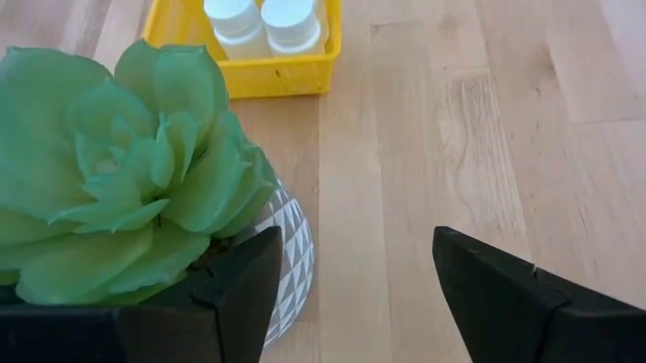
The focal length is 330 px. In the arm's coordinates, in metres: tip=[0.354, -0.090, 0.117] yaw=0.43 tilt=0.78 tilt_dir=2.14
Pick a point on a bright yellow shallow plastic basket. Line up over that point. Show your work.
Bright yellow shallow plastic basket: at (293, 76)
Spot straight below the gripper: (365, 284)
Offset right in the image ≈ -0.047 m
Offset up in the image ≈ 0.146 m
Image right, in the arm's axes = (cos(yaw), sin(yaw)) = (cos(0.43), sin(0.43)) = (0.909, 0.417)
Image up, in the arm's axes = (-sin(yaw), cos(yaw)) = (-0.417, 0.909)
Move = offset right × image right + offset up × image up = -0.047 × (0.909, 0.417) + 0.146 × (-0.417, 0.909) = (-0.104, 0.113) m
Target = tip + move = (0.354, -0.090) + (-0.104, 0.113) = (0.250, 0.023) m
Length of the move = √((-0.104)² + 0.113²) = 0.154 m
Lined up before moving (within 0.02 m)? 0.154 ≥ 0.02, so no
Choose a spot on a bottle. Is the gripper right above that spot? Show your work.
Bottle: at (293, 25)
Spot straight below the gripper: (365, 284)
Offset right in the image ≈ -0.038 m
Offset up in the image ≈ 0.154 m
Image right, in the arm's axes = (cos(yaw), sin(yaw)) = (cos(0.43), sin(0.43)) = (0.909, 0.417)
Image up, in the arm's axes = (-sin(yaw), cos(yaw)) = (-0.417, 0.909)
Move = offset right × image right + offset up × image up = -0.038 × (0.909, 0.417) + 0.154 × (-0.417, 0.909) = (-0.099, 0.124) m
Target = tip + move = (0.354, -0.090) + (-0.099, 0.124) = (0.255, 0.034) m
Length of the move = √((-0.099)² + 0.124²) = 0.159 m
Lined up (within 0.02 m)? 0.159 ≥ 0.02, so no
